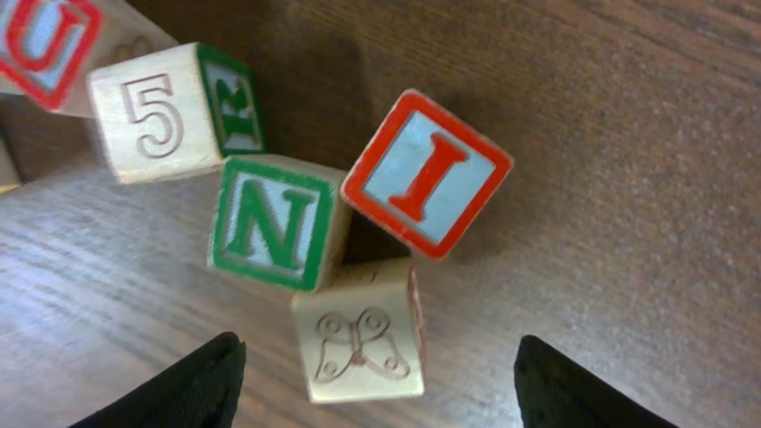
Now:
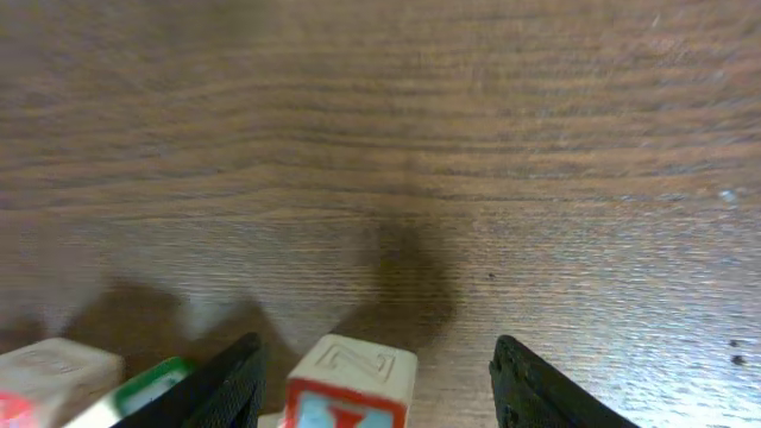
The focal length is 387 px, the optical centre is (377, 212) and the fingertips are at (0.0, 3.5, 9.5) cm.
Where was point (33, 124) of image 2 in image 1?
out of view
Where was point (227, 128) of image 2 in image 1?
out of view
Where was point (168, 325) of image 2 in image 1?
[254, 29]
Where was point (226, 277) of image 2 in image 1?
[334, 4]
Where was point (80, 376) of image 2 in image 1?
[144, 29]
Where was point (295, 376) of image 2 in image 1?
[410, 94]
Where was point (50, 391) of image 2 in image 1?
[116, 22]
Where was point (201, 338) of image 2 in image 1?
[281, 61]
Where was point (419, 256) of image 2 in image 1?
[545, 65]
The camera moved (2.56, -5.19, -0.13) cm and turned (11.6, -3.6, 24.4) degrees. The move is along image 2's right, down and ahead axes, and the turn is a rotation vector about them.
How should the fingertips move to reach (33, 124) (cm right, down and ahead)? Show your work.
In image 1: out of view, so can't triangulate
Depth: about 14.4 cm
Right of the camera = (x - centre x) * depth / focal length = (33 - 377) * 14.4 / 387 = -12.8 cm
Down from the camera = (y - centre y) * depth / focal length = (124 - 212) * 14.4 / 387 = -3.3 cm
From the fingertips = (right, down, depth) - fingertips = (-12.8, -3.3, 14.4) - (0.0, 3.5, 9.5) = (-12.8, -6.8, 4.9) cm
Would the fingertips close on that exact spot? no
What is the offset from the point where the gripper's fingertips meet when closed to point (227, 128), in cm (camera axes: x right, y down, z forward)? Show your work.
In image 1: out of view, so can't triangulate
Depth: about 13.0 cm
Right of the camera = (x - centre x) * depth / focal length = (227 - 377) * 13.0 / 387 = -5.0 cm
Down from the camera = (y - centre y) * depth / focal length = (128 - 212) * 13.0 / 387 = -2.8 cm
From the fingertips = (right, down, depth) - fingertips = (-5.0, -2.8, 13.0) - (0.0, 3.5, 9.5) = (-5.0, -6.3, 3.5) cm
Would the fingertips close on that exact spot? no
